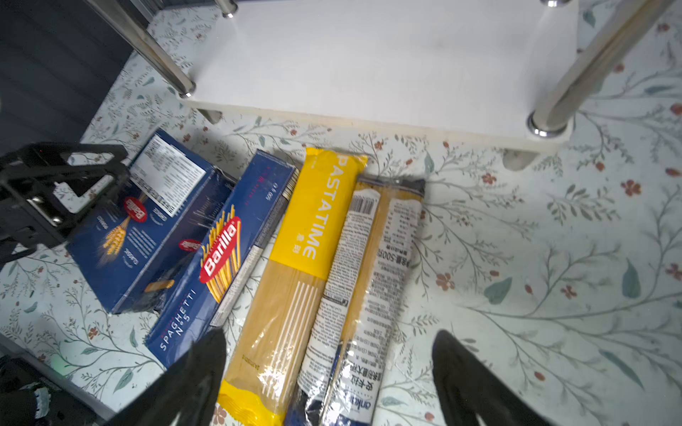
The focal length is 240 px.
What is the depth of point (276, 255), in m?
0.290
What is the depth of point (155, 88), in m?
0.507
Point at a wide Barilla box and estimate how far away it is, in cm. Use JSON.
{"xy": [138, 238], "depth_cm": 29.0}
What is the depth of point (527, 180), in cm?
27.0
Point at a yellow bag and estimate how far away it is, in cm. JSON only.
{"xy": [256, 388], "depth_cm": 24.6}
